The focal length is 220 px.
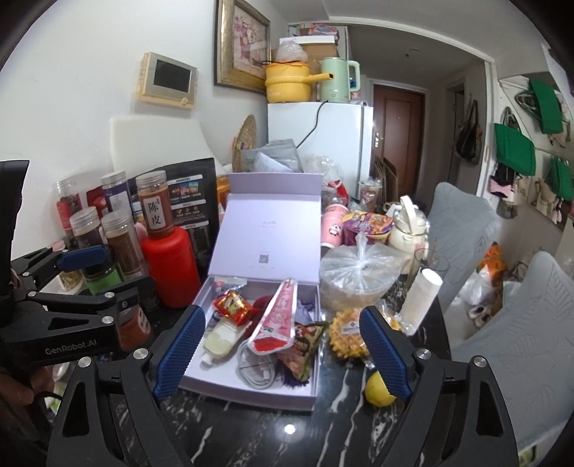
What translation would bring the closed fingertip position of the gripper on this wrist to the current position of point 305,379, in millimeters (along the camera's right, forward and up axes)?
(34, 154, -162)

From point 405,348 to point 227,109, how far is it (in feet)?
3.142

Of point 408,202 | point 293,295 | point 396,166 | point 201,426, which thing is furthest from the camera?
point 396,166

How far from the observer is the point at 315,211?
49.0cm

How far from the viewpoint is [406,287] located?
1.446 feet

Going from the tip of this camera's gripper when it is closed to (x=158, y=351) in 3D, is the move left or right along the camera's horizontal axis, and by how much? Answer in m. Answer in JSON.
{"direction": "left", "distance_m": 0.052}

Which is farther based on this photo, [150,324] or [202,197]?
[202,197]

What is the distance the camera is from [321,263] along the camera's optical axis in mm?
420

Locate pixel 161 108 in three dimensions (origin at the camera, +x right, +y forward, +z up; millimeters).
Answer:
(-346, 478, 394)

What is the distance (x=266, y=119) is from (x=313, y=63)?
16.71 inches

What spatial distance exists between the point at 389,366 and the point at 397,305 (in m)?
0.412

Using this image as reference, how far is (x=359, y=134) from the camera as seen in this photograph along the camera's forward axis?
88.0 cm

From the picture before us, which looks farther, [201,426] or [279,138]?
[279,138]

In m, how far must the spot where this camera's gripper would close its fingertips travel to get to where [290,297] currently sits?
0.229

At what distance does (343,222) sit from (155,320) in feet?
1.626

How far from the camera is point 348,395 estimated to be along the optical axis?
0.266 meters

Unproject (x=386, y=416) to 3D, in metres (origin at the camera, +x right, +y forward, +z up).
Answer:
(0.152, 0.224, -0.249)

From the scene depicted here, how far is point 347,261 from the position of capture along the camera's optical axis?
0.395 meters

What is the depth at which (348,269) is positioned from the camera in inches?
14.99

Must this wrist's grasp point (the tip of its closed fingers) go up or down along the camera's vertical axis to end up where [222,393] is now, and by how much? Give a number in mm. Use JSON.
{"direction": "down", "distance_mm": 168}

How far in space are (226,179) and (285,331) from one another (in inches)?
22.24

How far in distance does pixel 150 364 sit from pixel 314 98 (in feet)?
3.973

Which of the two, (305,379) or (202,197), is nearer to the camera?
(305,379)

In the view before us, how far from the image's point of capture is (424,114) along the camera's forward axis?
8.280 feet

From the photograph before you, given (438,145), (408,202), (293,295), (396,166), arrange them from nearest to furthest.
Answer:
(293,295)
(408,202)
(438,145)
(396,166)

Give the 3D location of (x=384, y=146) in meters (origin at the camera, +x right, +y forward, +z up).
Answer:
(1.736, 3.210, 1.672)

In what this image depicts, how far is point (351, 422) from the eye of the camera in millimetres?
226
